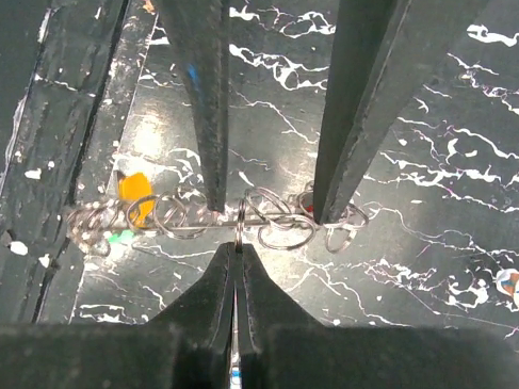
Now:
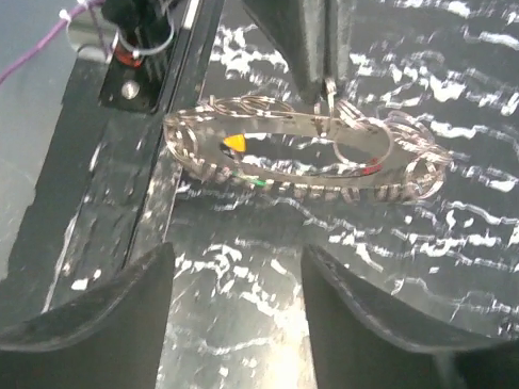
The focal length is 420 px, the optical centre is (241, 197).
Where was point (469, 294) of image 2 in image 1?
[446, 232]
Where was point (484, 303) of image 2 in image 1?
[459, 243]
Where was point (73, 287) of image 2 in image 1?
[26, 175]
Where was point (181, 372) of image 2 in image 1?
[136, 271]
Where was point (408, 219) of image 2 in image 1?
[403, 142]
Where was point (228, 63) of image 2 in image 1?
out of view
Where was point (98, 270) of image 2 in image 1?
[52, 160]
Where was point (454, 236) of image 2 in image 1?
[449, 168]
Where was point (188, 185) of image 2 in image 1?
[152, 74]
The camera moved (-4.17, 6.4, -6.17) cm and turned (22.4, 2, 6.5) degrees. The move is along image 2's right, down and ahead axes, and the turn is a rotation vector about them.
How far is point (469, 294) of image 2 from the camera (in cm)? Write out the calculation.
Match in image 1: (446, 232)
Lens distortion: small
Corrected for the turn = (446, 232) rotated by (-22.4, -2, -6.5) degrees = (461, 383)
Parallax in y = 383 - 294 = 89 px
Pixels from centre = 383 - 197 = 186 px
Depth = (focal length × move down - pixels from centre × move ahead) / parallax = (420 × 6.4 - 186 × (-6.17)) / 89 = (2688 - (-1147.62)) / 89 = 3835.62 / 89 = 43.1 cm
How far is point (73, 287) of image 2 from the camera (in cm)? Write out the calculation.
Match in image 1: (26, 175)
Lens distortion: small
Corrected for the turn = (26, 175) rotated by (-22.4, -2, -6.5) degrees = (-1, 375)
Parallax in y = 375 - 287 = 88 px
Pixels from centre = 375 - 197 = 178 px
Depth = (focal length × move down - pixels from centre × move ahead) / parallax = (420 × 6.4 - 178 × (-6.17)) / 88 = (2688 - (-1098.26)) / 88 = 3786.26 / 88 = 43.0 cm
